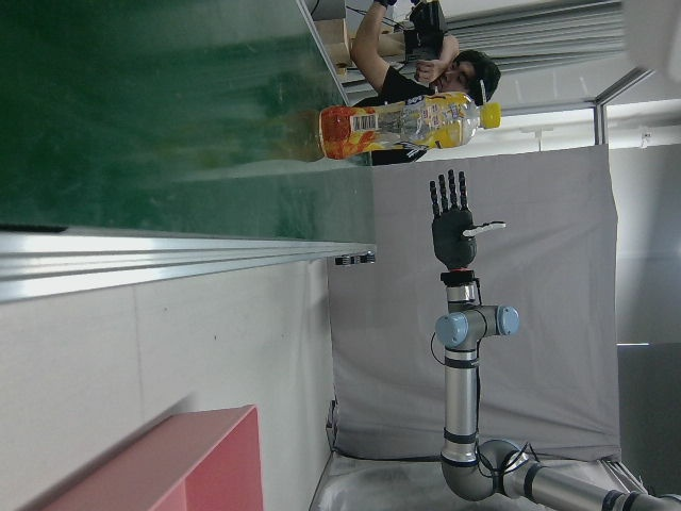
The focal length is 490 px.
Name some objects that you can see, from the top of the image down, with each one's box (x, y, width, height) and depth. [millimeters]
1. plastic bottle: [319, 93, 182, 67]; 621 mm
2. pink box: [45, 406, 218, 105]; 451 mm

